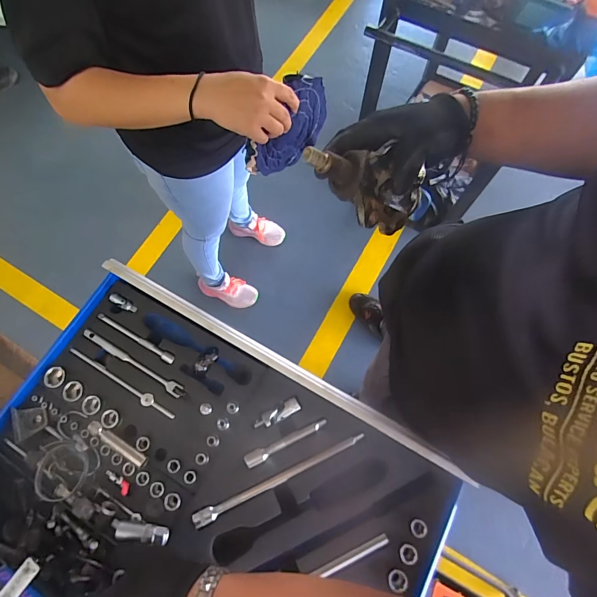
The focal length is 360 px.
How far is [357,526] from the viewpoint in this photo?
0.47 meters

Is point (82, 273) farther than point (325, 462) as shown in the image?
Yes

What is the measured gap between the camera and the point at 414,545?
0.46 metres

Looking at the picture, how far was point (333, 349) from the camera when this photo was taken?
1451mm

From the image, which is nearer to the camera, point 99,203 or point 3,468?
point 3,468

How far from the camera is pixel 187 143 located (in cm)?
69.0

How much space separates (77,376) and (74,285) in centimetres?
185.6

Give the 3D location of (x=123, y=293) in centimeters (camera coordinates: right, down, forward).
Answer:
(-28.3, -0.8, 56.3)

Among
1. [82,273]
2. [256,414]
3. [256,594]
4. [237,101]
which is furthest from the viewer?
[82,273]

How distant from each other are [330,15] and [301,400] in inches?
86.72

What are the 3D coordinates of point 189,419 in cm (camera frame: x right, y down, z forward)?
(-15.6, 17.2, 50.5)

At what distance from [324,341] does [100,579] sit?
1085mm

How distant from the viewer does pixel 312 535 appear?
0.47m

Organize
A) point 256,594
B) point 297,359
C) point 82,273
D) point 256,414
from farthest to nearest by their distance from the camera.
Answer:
1. point 82,273
2. point 297,359
3. point 256,414
4. point 256,594

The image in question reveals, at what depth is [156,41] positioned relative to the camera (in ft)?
1.63

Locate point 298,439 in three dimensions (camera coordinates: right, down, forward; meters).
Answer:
(-0.002, 0.196, 0.506)

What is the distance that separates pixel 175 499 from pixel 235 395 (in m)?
0.15

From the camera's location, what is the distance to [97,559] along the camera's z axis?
0.45 m

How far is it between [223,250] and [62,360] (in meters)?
0.96

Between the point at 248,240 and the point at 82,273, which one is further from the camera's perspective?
the point at 82,273

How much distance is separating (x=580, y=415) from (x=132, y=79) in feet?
1.94

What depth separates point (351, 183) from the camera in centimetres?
36.6

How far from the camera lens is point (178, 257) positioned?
1.44 m
